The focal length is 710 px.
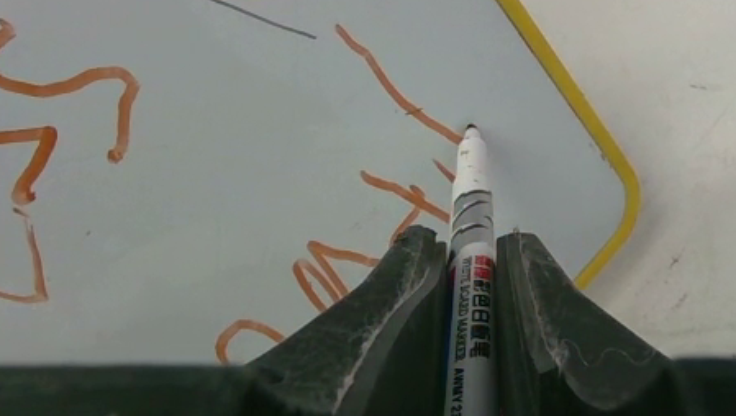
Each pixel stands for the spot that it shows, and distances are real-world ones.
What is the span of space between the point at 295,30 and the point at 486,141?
0.062m

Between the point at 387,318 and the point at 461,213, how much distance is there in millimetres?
58

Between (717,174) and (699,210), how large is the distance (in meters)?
0.016

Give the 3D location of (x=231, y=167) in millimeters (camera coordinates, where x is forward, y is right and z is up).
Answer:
(177, -31, 10)

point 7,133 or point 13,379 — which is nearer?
point 13,379

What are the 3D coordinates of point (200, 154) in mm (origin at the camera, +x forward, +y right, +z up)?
(173, -38, 13)

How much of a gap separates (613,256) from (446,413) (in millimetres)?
172

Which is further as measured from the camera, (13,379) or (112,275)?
(112,275)

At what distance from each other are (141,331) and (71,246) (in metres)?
0.028

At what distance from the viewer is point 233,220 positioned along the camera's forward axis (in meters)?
0.182

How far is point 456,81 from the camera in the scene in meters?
0.192

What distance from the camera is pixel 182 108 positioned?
0.168m

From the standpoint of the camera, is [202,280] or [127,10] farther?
[202,280]

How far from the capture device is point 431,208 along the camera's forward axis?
0.663ft

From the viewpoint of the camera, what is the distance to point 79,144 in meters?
0.164

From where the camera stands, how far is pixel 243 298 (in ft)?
0.630

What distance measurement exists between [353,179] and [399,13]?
0.146ft

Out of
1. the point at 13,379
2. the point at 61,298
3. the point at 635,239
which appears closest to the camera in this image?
the point at 13,379

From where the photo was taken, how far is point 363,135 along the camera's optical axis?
187 mm

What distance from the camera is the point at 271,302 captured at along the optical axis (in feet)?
0.641

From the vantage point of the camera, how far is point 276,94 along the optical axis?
17.5 cm

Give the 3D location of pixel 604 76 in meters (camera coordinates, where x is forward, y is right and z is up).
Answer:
(0.287, 0.100, 0.056)

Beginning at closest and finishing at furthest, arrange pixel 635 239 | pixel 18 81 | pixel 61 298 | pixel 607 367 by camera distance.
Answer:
pixel 607 367, pixel 18 81, pixel 61 298, pixel 635 239
